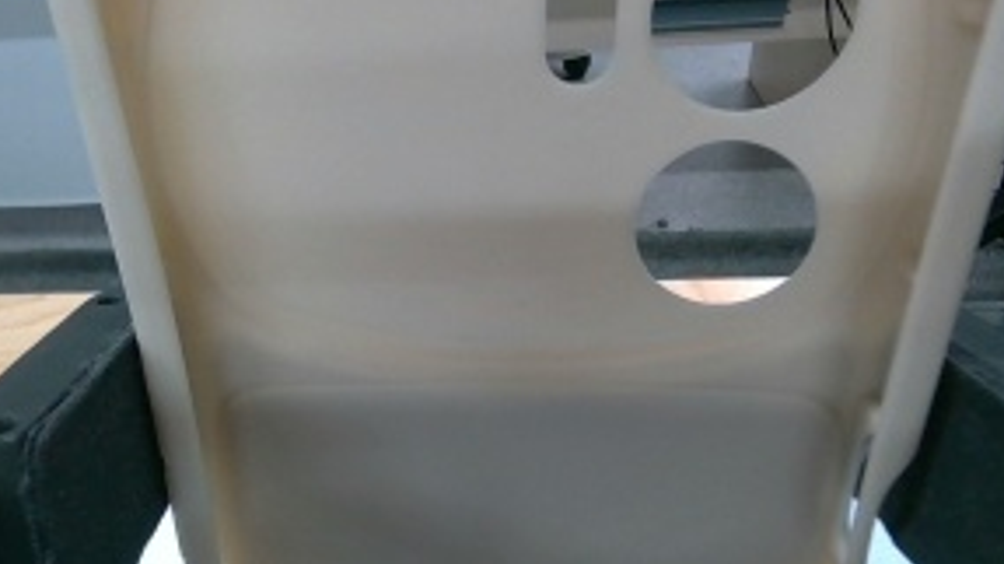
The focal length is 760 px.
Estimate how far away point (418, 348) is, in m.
0.077
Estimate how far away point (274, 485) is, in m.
0.083
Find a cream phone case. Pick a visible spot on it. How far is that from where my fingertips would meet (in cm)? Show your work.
Where the fingertips would meet: pixel (495, 309), depth: about 11.2 cm
Cream phone case: pixel (536, 373), depth: about 7.7 cm
Forward = object depth - fingertip depth = 7.7 - 11.2 = -3.5 cm
Right of the fingertips: about 0.1 cm
Down from the fingertips: about 0.4 cm
Distance = sqrt(forward^2 + right^2 + down^2) = sqrt((-3.5)^2 + 0.1^2 + 0.4^2) = 3.5 cm
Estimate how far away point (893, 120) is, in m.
0.066
